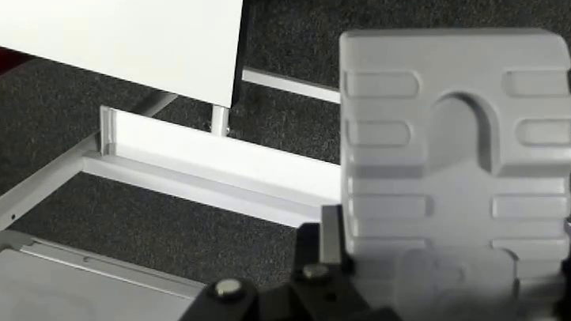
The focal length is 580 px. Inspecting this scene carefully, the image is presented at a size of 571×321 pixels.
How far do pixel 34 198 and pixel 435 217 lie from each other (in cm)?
70.5

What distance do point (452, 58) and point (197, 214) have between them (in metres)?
1.89

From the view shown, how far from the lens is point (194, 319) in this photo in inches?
4.30

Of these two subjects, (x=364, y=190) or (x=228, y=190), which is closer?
(x=364, y=190)

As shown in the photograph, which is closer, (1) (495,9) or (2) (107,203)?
(1) (495,9)

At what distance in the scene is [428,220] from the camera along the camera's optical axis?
133 millimetres

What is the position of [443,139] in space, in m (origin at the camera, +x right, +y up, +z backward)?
(0.037, 0.005, -0.133)

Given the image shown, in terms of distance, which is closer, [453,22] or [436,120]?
[436,120]

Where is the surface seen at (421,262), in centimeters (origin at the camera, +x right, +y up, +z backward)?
(3.3, -2.4, -13.4)

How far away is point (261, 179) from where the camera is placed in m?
0.79

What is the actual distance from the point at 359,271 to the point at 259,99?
5.034 ft

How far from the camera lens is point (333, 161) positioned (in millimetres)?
1668

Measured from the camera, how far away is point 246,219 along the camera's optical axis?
1928 mm

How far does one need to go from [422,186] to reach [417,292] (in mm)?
26

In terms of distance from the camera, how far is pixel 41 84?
5.787ft

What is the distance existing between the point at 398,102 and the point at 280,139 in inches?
61.44

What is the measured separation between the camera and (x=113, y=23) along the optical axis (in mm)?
641

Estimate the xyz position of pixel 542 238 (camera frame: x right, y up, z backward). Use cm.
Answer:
(6.2, -1.9, -13.2)

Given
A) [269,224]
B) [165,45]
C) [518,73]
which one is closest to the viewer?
[518,73]

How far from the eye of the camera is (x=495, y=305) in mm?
135

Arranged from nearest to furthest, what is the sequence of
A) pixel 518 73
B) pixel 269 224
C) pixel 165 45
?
pixel 518 73, pixel 165 45, pixel 269 224

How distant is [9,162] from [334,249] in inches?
79.14

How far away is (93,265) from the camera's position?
2.008 ft
